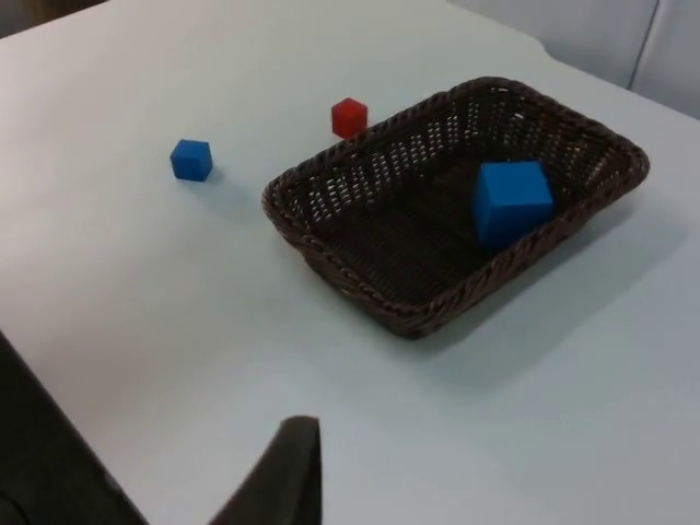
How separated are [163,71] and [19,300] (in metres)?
0.372

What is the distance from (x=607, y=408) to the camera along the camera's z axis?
0.470 m

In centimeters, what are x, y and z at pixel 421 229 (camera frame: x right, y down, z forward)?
(6.5, -4.7, 59.1)

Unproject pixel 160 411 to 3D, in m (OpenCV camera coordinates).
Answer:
(-0.133, 0.092, 0.473)

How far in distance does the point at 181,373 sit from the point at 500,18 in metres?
0.646

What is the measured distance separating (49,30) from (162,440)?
2.180 ft

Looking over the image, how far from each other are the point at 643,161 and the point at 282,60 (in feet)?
1.484

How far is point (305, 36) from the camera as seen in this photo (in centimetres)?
86.2

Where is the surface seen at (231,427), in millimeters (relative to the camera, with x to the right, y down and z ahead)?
(-82, 101, 463)

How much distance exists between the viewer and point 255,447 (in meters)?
0.452

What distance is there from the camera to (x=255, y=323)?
20.82 inches

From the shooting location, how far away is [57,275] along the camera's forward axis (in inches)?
22.39

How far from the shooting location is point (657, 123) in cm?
71.6

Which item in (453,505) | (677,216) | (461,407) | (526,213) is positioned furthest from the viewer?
(677,216)

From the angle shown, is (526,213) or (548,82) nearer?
(526,213)

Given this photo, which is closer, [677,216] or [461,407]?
[461,407]

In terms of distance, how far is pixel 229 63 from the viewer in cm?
81.5

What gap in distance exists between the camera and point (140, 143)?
2.299 feet

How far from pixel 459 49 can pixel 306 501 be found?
0.825m

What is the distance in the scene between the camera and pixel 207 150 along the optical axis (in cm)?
65.5

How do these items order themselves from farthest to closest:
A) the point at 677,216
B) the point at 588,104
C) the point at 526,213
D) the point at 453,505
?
1. the point at 588,104
2. the point at 677,216
3. the point at 526,213
4. the point at 453,505

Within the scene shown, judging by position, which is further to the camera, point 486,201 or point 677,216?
point 677,216

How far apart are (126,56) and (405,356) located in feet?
1.854
